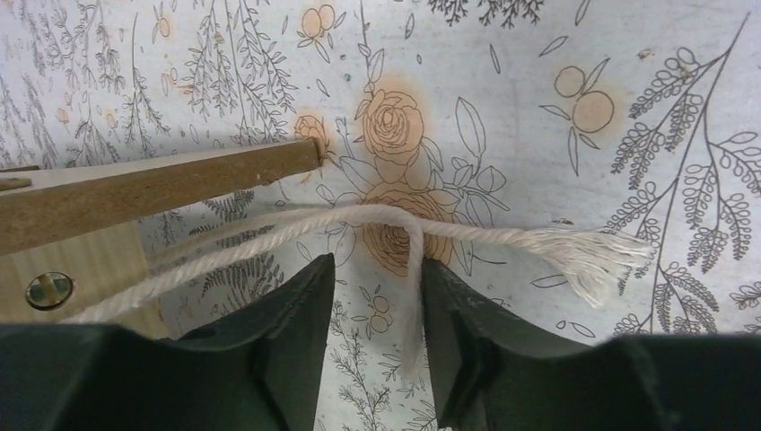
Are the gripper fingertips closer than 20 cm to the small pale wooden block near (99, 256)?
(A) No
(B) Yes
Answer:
B
